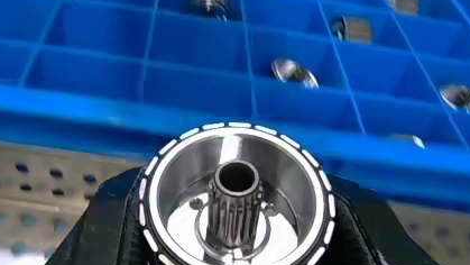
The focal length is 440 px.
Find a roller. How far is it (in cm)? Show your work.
Location: (237, 225)
Edges: (145, 226), (333, 226)
Span in pixels = 333 - 145 = 188 px
Actual span ≈ 3.2 cm
Depth = focal length · actual span / span in pixels = 440 · 3.2 / 188 = 7.5 cm
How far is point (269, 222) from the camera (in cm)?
8.5
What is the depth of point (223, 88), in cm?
23.0
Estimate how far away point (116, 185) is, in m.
0.084
